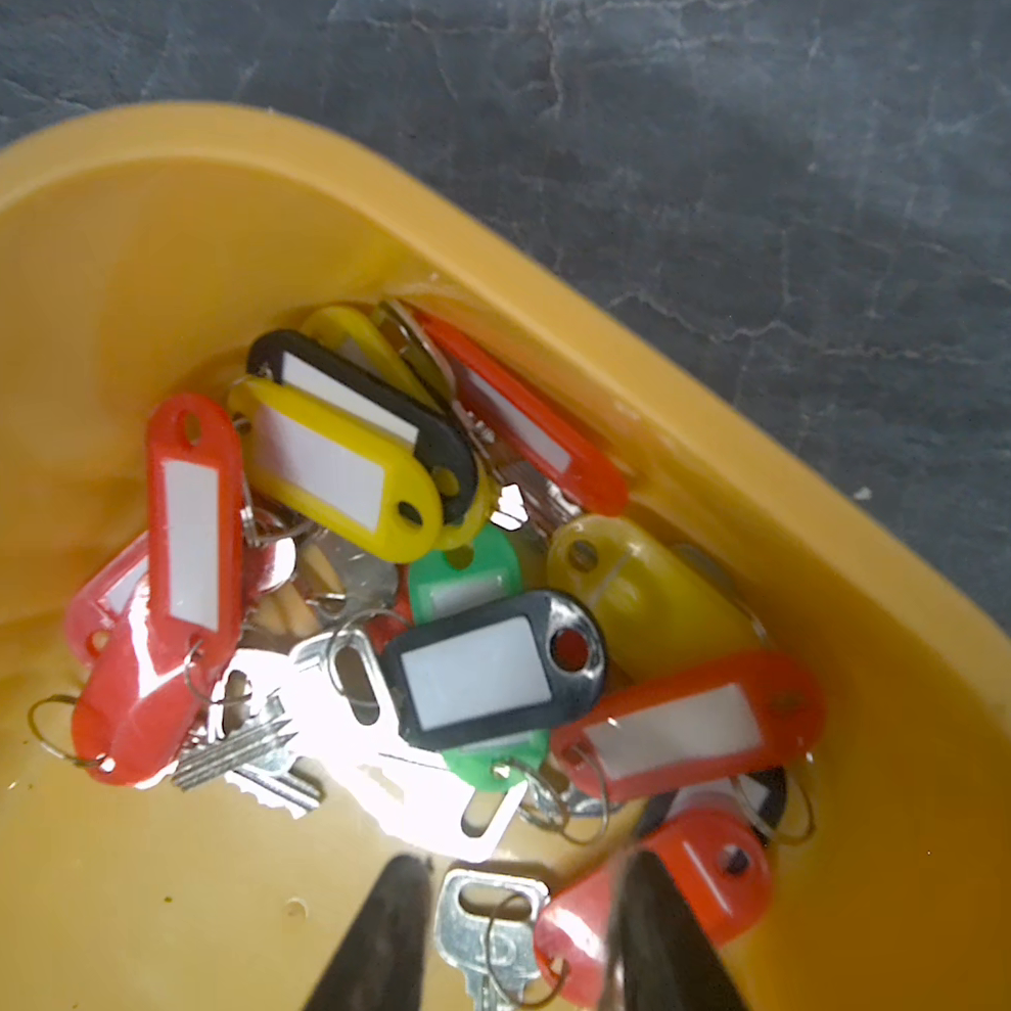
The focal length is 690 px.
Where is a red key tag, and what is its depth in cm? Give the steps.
Position in the image: (191, 434)
Endpoints: (195, 394), (199, 628)
Span in the image = sqrt((199 - 195)^2 + (628 - 394)^2) = 234 px
True span: about 4.2 cm
Depth = focal length * true span / span in the image = 690 * 4.2 / 234 = 12.4 cm
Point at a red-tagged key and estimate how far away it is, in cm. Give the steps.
Position in the image: (723, 720)
Endpoints: (555, 756), (821, 694)
Span in the image = sqrt((821 - 555)^2 + (756 - 694)^2) = 273 px
True span: about 4.8 cm
Depth = focal length * true span / span in the image = 690 * 4.8 / 273 = 12.1 cm
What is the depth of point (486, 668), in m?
0.123
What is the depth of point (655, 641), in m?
0.125
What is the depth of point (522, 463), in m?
0.127
